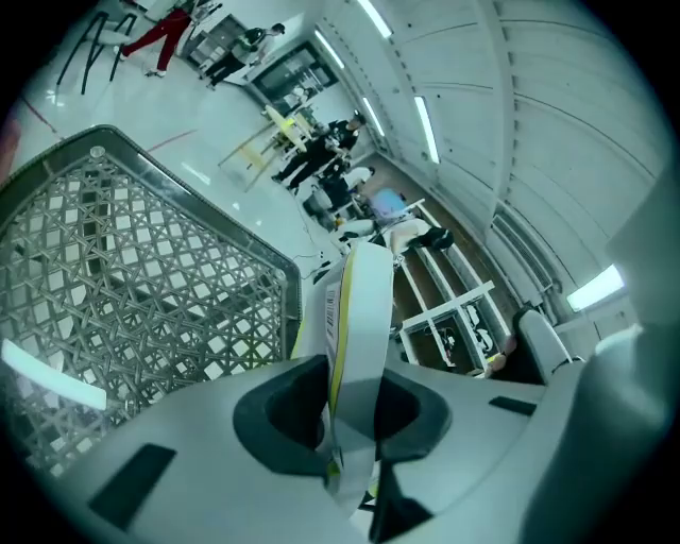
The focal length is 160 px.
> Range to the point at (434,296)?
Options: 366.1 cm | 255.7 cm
255.7 cm
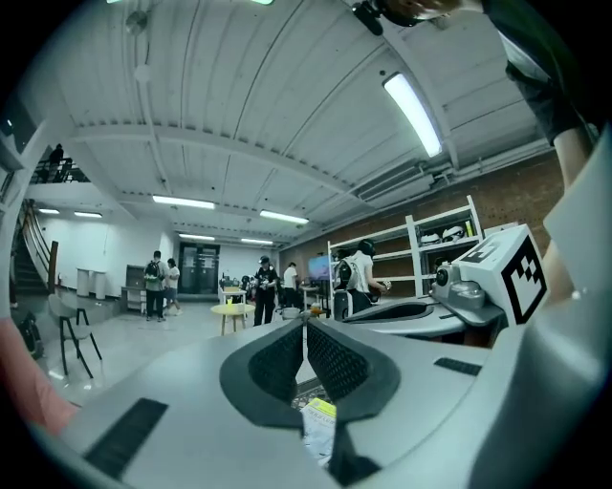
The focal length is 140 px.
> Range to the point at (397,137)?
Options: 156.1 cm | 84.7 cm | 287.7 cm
156.1 cm
